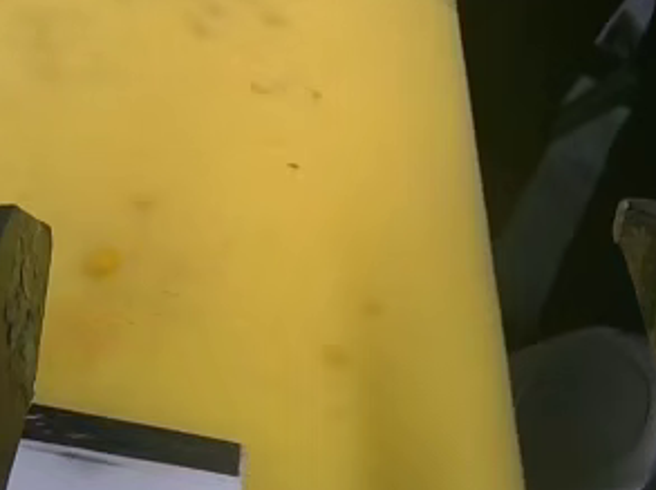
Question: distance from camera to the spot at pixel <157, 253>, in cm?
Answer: 18.7 cm.

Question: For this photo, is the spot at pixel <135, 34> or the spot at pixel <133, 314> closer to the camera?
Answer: The spot at pixel <133, 314>.

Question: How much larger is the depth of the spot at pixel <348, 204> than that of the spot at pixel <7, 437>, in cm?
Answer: 12.7 cm.

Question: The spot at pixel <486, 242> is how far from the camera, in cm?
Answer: 21.3 cm.

